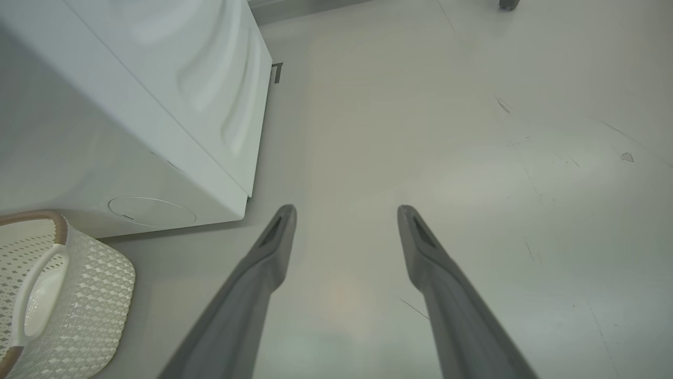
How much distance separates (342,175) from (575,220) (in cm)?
35.8

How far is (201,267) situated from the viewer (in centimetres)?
43.8

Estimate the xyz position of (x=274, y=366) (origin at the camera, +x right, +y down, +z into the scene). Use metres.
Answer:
(-0.080, 0.212, 0.342)

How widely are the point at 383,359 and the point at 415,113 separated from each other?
0.438 m

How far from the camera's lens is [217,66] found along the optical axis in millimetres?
405

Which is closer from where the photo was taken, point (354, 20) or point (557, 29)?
point (557, 29)

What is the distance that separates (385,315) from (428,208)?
178 millimetres

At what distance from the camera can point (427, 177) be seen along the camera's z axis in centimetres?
43.5

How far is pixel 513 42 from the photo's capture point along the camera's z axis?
0.558 m

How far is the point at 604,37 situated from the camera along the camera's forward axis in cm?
51.0

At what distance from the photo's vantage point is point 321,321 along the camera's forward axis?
0.358 m

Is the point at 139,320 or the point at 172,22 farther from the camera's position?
the point at 139,320

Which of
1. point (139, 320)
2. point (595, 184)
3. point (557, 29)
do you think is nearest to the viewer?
point (595, 184)

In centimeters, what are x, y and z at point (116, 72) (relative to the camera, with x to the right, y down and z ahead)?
(-19.9, -12.4, 22.9)

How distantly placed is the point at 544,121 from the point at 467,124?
128 millimetres

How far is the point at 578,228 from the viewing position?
0.344 m

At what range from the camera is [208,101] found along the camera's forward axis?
1.217ft

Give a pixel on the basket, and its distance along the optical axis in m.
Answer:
[79,284], 0.332 m
